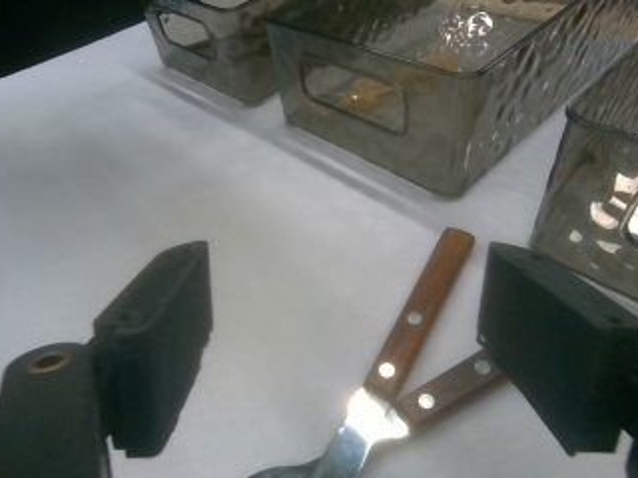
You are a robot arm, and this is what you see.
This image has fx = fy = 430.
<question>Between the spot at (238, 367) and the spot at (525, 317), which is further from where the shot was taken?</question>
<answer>the spot at (238, 367)</answer>
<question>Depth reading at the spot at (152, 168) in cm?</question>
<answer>31cm</answer>
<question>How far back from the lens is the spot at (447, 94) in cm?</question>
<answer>21cm</answer>
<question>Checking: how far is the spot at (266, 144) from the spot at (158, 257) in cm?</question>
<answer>24cm</answer>
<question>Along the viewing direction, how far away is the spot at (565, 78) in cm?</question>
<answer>28cm</answer>
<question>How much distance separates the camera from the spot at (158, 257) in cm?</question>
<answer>9cm</answer>
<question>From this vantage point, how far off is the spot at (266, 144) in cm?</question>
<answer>31cm</answer>
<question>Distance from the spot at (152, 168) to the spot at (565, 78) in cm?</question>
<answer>28cm</answer>
